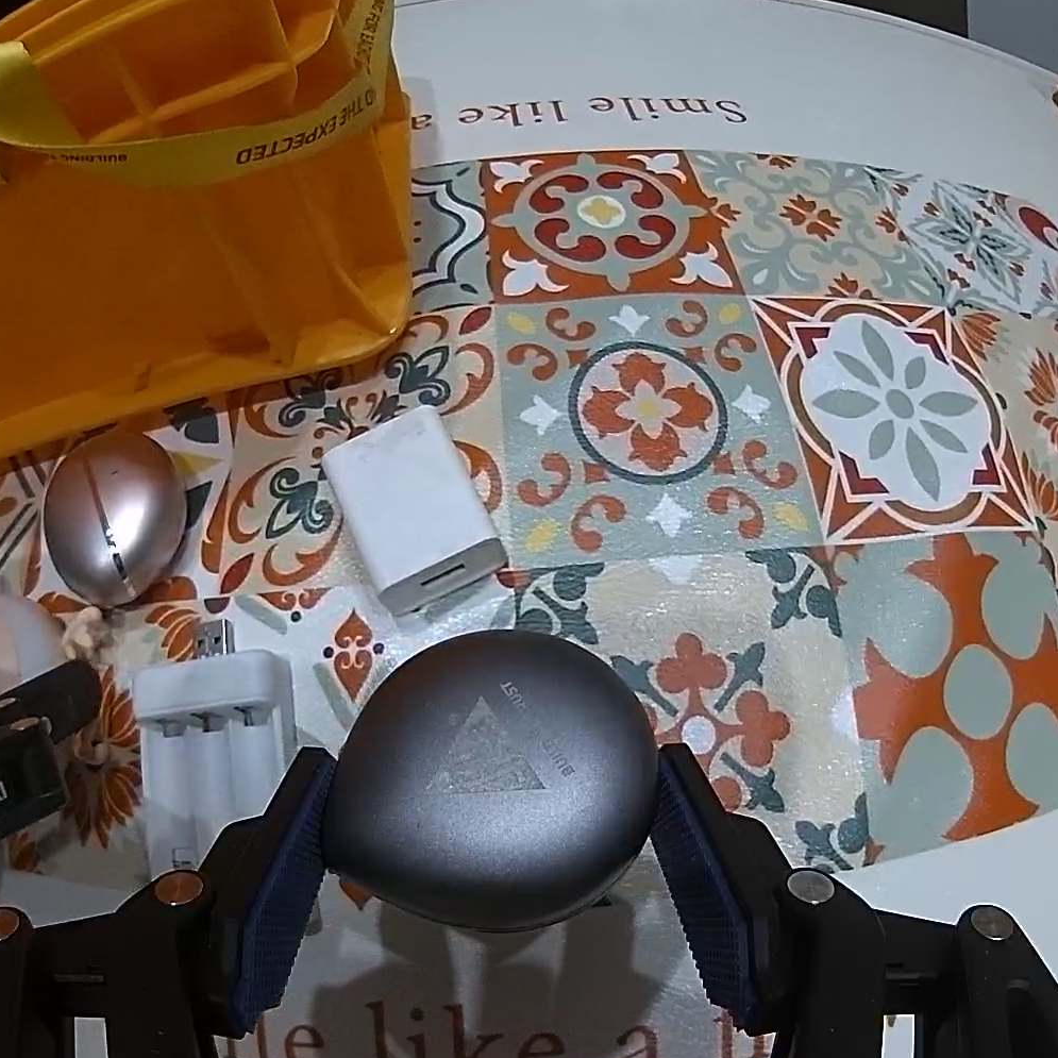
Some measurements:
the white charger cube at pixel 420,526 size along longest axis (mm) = 50
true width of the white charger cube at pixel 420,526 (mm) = 35
